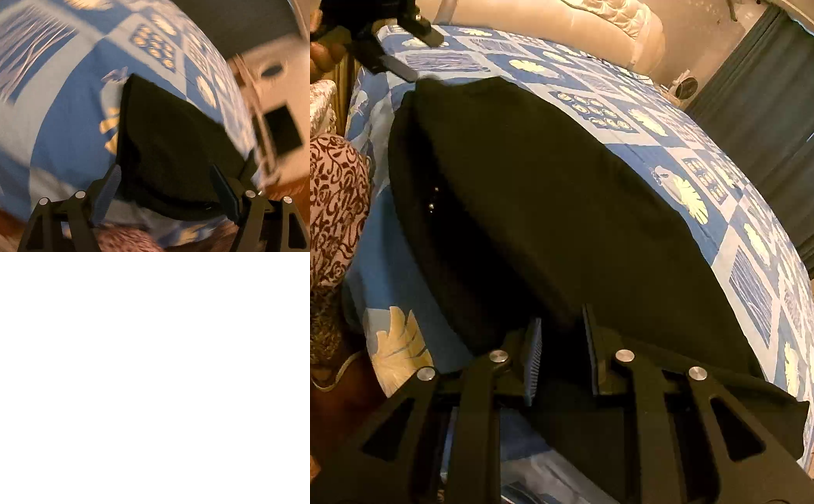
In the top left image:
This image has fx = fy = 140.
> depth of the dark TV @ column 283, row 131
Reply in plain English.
The z-distance from the camera to the dark TV @ column 283, row 131 is 147 centimetres.
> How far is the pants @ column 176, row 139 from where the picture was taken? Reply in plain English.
Relative to the camera, the pants @ column 176, row 139 sits at a depth of 21 centimetres.
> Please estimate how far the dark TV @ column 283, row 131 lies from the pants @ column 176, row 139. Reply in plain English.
The real-world distance between the dark TV @ column 283, row 131 and the pants @ column 176, row 139 is approximately 226 centimetres.
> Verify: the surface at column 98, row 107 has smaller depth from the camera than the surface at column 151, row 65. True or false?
True
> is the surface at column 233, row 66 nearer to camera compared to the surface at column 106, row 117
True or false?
False
